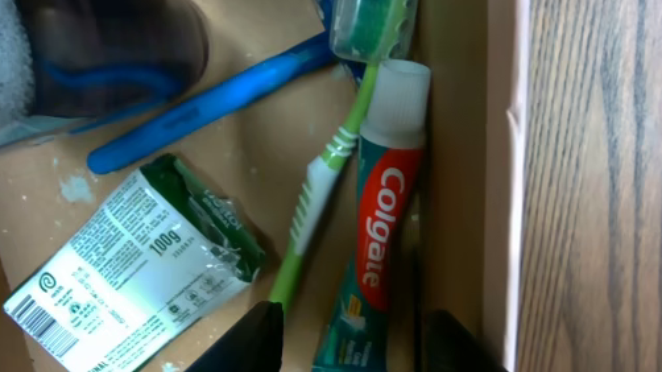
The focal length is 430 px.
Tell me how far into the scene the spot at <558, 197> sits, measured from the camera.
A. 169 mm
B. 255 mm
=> A
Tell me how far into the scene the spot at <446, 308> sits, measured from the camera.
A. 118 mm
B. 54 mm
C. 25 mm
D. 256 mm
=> A
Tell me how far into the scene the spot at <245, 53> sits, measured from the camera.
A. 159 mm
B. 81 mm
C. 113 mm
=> A
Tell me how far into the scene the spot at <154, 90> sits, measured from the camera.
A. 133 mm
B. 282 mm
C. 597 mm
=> A
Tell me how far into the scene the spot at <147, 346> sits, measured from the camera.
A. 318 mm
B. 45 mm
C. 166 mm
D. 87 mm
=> C
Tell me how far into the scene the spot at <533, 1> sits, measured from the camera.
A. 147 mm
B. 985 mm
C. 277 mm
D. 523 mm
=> A
